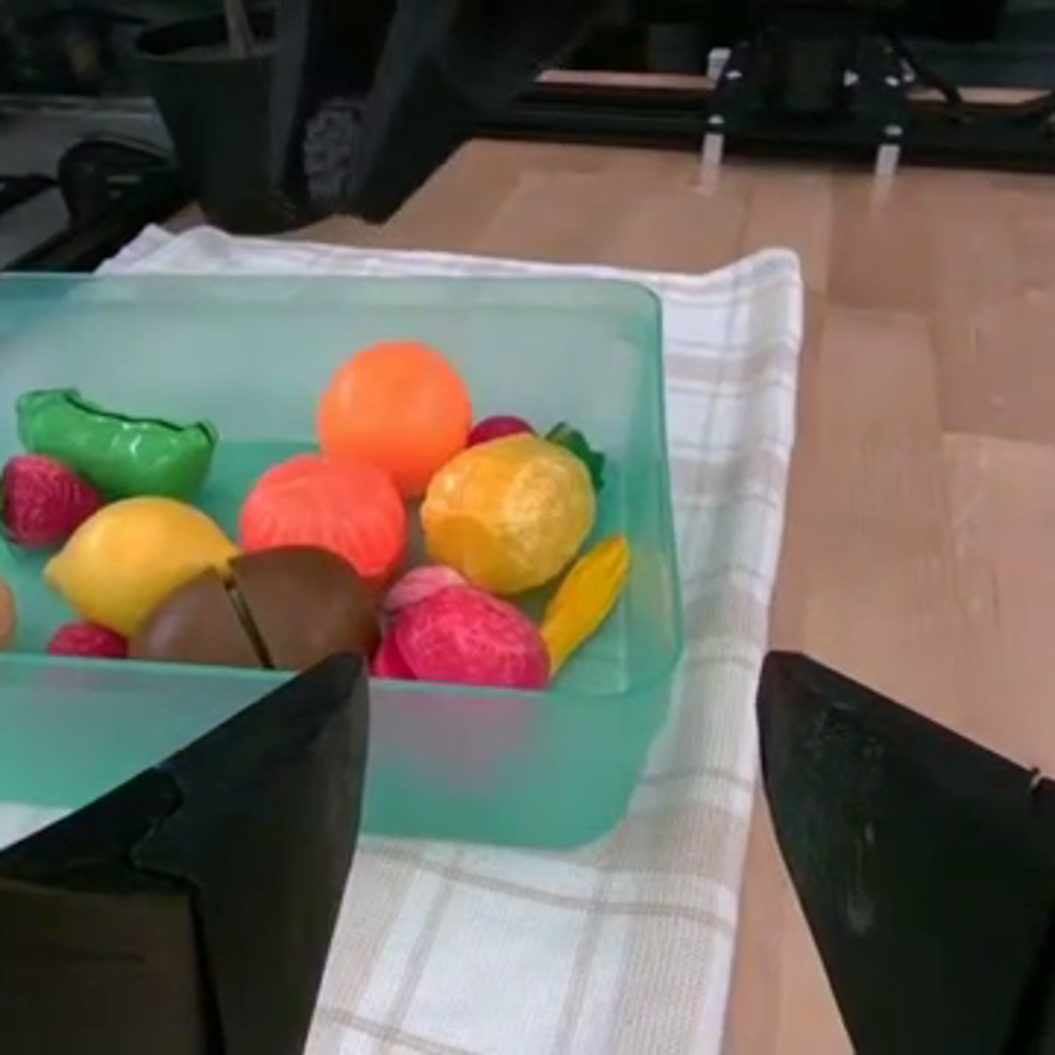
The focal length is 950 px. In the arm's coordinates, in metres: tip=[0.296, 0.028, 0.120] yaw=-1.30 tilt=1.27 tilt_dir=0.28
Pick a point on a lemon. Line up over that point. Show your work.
Lemon: pixel (150, 540)
Where the gripper would land: below the picture
Error right in the picture ≈ -0.108 m
Error up in the picture ≈ 0.141 m
Picture right, in the arm's axes = (cos(yaw), sin(yaw)) = (cos(-1.30), sin(-1.30)) = (0.267, -0.964)
Picture up, in the arm's axes = (-sin(yaw), cos(yaw)) = (0.964, 0.267)
Move = error right * picture right + error up * picture up = -0.108 * (0.267, -0.964) + 0.141 * (0.964, 0.267) = (0.107, 0.142) m
Goal = tip + move = (0.296, 0.028) + (0.107, 0.142) = (0.403, 0.170) m
Distance to move = sqrt(0.107^2 + 0.142^2) = 0.178 m
Lined up before the move (within 0.02 m)? 0.178 >= 0.02, so no
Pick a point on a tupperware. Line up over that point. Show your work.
Tupperware: pixel (19, 728)
Where the gripper would land: below the picture
Error right in the picture ≈ -0.119 m
Error up in the picture ≈ 0.071 m
Picture right, in the arm's axes = (cos(yaw), sin(yaw)) = (cos(-1.30), sin(-1.30)) = (0.267, -0.964)
Picture up, in the arm's axes = (-sin(yaw), cos(yaw)) = (0.964, 0.267)
Move = error right * picture right + error up * picture up = -0.119 * (0.267, -0.964) + 0.071 * (0.964, 0.267) = (0.037, 0.134) m
Goal = tip + move = (0.296, 0.028) + (0.037, 0.134) = (0.333, 0.162) m
Distance to move = sqrt(0.037^2 + 0.134^2) = 0.139 m
Lined up before the move (within 0.02 m)? 0.139 >= 0.02, so no
